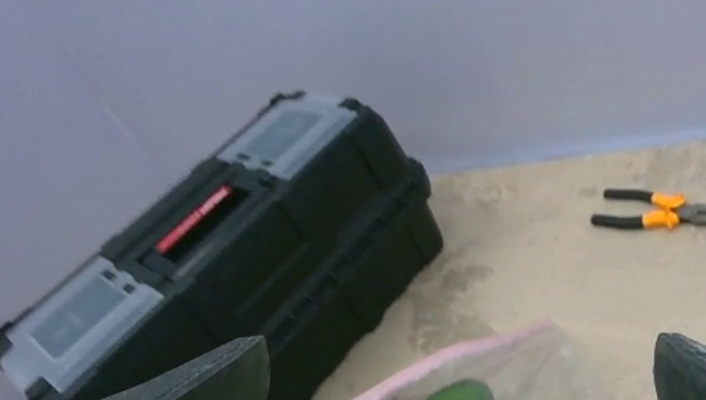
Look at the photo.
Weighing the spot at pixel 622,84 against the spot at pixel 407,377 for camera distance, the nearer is the spot at pixel 407,377.
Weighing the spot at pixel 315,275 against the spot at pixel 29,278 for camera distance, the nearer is the spot at pixel 315,275.
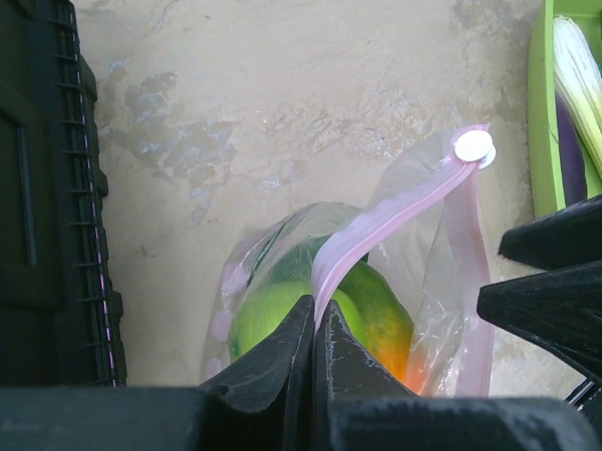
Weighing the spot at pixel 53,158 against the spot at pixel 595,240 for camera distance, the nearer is the spot at pixel 595,240.
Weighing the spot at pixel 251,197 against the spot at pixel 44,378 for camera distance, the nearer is the spot at pixel 44,378.
